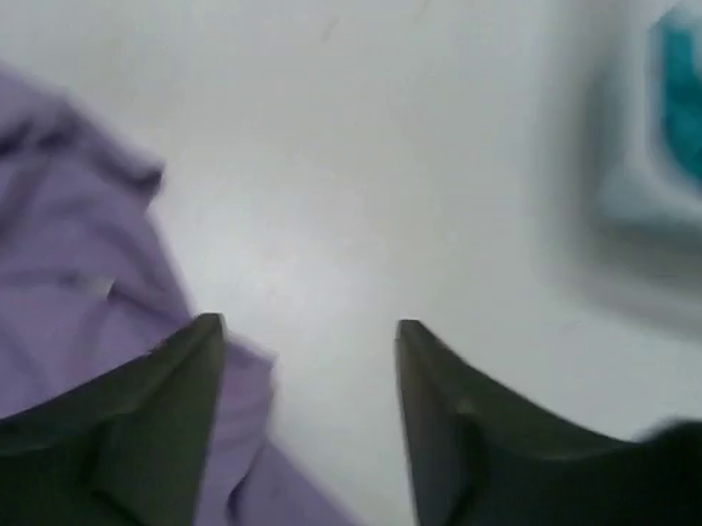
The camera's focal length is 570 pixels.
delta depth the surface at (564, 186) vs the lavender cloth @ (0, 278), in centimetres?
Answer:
10.2
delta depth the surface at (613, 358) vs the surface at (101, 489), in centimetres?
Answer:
29.6
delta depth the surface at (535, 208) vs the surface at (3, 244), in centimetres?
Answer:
9.0
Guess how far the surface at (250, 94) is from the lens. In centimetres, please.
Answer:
38.5
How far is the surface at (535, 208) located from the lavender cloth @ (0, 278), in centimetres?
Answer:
33.7
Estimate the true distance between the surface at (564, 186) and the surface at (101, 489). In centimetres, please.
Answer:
38.7
